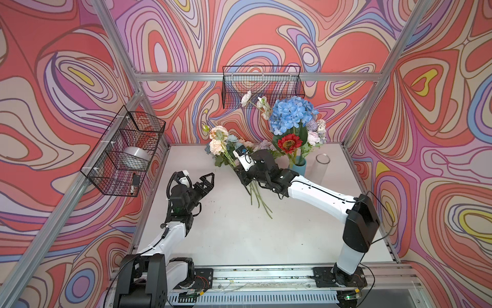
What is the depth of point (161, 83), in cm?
96.1
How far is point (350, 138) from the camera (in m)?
1.234
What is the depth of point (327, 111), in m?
1.125
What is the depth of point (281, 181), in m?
0.592
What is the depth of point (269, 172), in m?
0.615
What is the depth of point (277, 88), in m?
1.006
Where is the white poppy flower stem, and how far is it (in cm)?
(261, 104), 80.6 cm
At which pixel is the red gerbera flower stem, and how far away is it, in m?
(289, 144), 0.766 m
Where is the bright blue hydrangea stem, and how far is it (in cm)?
(289, 112), 67.3 cm
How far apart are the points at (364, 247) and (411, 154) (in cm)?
54.5
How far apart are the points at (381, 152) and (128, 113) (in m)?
1.223
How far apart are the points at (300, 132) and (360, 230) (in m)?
0.446
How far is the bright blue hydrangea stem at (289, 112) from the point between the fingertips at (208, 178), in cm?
45.5
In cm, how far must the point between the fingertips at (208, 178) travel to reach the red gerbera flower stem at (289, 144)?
39.4
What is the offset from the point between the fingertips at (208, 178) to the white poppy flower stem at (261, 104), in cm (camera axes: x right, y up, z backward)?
24.1, 32.2, 5.1
